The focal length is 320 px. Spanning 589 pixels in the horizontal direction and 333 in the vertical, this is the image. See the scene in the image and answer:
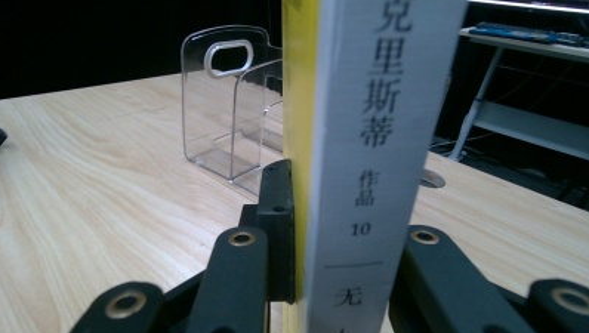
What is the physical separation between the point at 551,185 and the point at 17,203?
7.125 ft

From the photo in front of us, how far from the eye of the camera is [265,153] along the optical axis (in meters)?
0.427

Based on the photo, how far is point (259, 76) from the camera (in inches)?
12.93

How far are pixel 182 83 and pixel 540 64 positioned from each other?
6.111 feet

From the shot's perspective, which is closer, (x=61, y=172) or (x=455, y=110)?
(x=61, y=172)

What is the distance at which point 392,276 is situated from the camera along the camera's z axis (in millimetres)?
64

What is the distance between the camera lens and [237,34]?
383mm

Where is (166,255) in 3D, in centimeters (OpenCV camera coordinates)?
(-10.5, 7.3, 26.3)

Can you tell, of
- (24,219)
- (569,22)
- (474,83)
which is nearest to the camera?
(24,219)

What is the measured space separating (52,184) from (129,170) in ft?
0.238

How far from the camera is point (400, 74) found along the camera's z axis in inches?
1.74

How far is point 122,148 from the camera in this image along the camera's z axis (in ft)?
1.306

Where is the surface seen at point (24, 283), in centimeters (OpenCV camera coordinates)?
(-19.3, 8.3, 22.5)

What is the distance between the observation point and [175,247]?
0.270 metres

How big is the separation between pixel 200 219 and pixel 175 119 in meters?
0.241

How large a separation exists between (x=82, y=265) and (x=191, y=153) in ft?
0.594

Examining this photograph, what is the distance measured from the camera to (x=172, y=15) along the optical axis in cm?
134.1

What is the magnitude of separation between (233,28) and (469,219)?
34.4 cm

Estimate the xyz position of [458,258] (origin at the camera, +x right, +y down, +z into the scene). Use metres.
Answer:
(0.033, 0.019, 0.066)

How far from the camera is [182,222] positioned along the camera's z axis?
0.976ft

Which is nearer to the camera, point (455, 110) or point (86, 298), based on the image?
point (86, 298)

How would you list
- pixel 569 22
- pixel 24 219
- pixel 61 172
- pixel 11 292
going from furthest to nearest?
1. pixel 569 22
2. pixel 61 172
3. pixel 24 219
4. pixel 11 292

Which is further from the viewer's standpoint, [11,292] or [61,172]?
[61,172]
